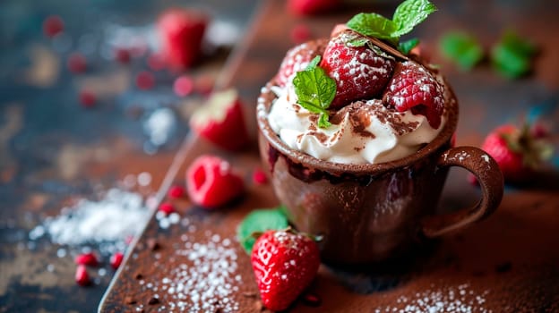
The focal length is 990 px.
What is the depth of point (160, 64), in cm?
62.6
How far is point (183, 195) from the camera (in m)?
0.500
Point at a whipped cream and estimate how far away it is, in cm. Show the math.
Position in the image: (350, 130)
Endpoints: (268, 119), (433, 139)
Apparent span = sqrt((433 - 268)^2 + (139 - 119)^2) = 166 px
True span ≈ 6.9 cm
Distance = focal length * true span / apparent span = 990 * 6.9 / 166 = 41.2 cm
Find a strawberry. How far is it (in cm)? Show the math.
Position in the image: (356, 68)
Endpoints: (336, 36), (373, 97)
Apparent span = sqrt((373 - 336)^2 + (97 - 36)^2) = 71 px
True span ≈ 3.0 cm
Distance = focal length * true span / apparent span = 990 * 3.0 / 71 = 41.8 cm
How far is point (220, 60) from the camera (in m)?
0.631
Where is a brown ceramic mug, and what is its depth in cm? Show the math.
Position in the image: (374, 192)
Endpoints: (274, 189), (502, 196)
Apparent span = sqrt((502 - 274)^2 + (196 - 189)^2) = 228 px
True span ≈ 9.9 cm
Distance = focal length * true span / apparent span = 990 * 9.9 / 228 = 43.0 cm
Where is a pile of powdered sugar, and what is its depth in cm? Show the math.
Position in the image: (97, 222)
Endpoints: (29, 236), (149, 211)
Apparent span = sqrt((149 - 29)^2 + (236 - 211)^2) = 123 px
True span ≈ 6.3 cm
Distance = focal length * true span / apparent span = 990 * 6.3 / 123 = 50.7 cm
